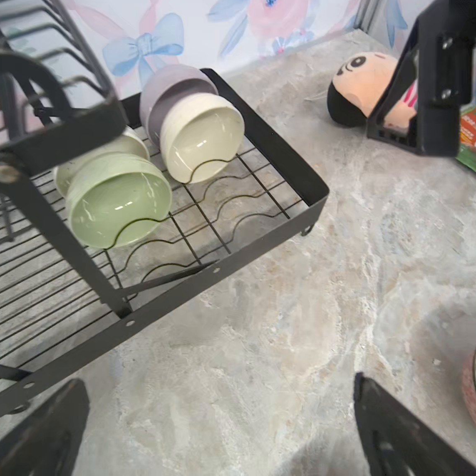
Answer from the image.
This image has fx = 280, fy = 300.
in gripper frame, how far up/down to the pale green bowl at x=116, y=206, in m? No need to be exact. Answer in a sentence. Go 0.04 metres down.
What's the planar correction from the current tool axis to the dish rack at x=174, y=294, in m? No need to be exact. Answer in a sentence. Move the gripper 0.05 metres to the left and 0.09 metres down.
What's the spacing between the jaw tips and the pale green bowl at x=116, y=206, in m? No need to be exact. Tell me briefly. Something like 0.29 metres.
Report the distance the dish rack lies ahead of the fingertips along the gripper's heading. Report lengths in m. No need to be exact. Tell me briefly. About 0.16 metres, forward only.
